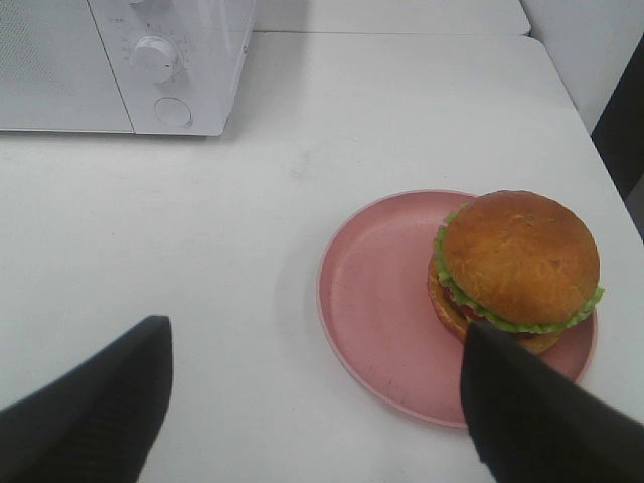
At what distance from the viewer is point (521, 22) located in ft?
2.28

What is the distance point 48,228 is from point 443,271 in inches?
13.84

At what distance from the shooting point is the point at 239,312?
40.0 centimetres

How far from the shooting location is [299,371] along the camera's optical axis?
0.37 meters

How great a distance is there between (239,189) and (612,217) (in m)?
0.35

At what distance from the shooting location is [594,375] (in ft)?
1.20

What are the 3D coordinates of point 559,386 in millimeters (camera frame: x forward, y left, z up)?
(91, -42, -29)

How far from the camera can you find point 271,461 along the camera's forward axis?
329 mm

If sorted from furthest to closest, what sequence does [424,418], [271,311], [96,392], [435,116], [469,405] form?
[435,116], [271,311], [424,418], [469,405], [96,392]

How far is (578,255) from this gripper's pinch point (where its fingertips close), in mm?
248

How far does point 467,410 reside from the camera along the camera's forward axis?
0.384 feet

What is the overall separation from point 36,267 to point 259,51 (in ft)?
1.23

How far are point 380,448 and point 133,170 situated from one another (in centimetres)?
35.3

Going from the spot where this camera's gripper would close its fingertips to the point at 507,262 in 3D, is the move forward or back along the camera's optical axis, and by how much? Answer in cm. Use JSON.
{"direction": "forward", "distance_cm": 19.5}

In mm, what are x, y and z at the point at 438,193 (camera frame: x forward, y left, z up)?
(448, -103, 27)

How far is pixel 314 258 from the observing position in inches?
17.12

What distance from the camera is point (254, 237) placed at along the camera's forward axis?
1.478ft

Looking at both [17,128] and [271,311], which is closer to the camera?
[271,311]

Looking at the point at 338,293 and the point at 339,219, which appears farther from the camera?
the point at 339,219

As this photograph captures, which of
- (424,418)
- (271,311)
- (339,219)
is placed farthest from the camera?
(339,219)

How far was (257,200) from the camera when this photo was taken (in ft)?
1.58

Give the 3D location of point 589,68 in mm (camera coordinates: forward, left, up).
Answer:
(560, -293, 170)

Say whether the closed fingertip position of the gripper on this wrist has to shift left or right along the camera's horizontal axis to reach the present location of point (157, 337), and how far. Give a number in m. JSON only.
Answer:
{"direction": "left", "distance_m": 0.035}

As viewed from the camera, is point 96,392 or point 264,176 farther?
point 264,176

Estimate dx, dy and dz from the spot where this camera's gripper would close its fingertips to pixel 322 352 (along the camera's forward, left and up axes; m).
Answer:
(0.257, 0.001, -0.065)

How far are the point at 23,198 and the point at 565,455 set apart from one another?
52.4 centimetres

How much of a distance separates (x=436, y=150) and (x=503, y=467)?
1.483 feet
